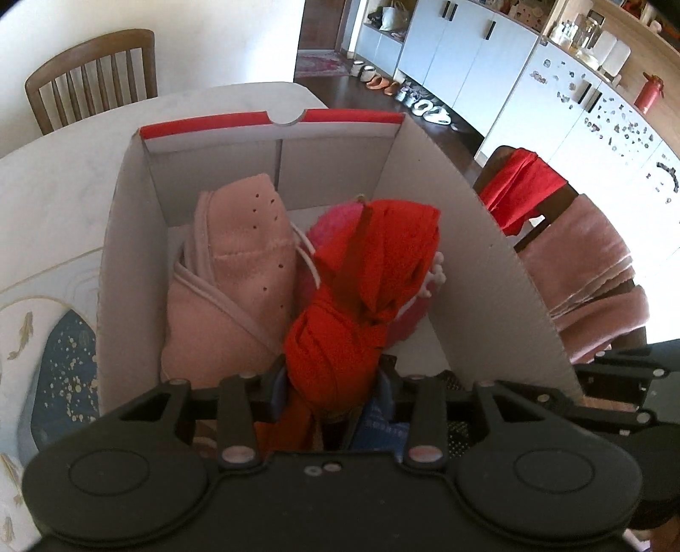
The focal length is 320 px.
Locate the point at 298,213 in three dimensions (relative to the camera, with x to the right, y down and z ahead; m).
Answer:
(-0.031, -0.062, 0.256)

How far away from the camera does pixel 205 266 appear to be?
0.153 meters

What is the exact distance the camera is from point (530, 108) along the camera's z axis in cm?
112.7

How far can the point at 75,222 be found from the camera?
0.701 ft

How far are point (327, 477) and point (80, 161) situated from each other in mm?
394

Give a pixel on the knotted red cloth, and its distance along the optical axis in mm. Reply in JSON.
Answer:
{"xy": [340, 339], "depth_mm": 118}

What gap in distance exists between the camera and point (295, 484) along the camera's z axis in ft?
0.169

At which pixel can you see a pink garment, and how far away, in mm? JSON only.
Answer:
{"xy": [238, 280], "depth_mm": 153}

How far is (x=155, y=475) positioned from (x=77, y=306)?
203mm

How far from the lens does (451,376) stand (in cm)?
20.3

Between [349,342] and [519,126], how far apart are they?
5.442 feet

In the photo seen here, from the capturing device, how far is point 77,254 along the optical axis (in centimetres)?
20.1

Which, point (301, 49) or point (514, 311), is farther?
point (301, 49)

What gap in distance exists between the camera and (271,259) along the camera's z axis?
0.511ft

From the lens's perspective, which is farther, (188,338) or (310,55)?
(310,55)

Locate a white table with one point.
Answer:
[51,191]

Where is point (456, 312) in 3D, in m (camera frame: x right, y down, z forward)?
(0.080, 0.016, 0.200)

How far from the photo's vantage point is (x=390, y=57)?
5.841 feet

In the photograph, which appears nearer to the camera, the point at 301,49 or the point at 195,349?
the point at 195,349

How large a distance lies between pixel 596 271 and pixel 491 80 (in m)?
1.480
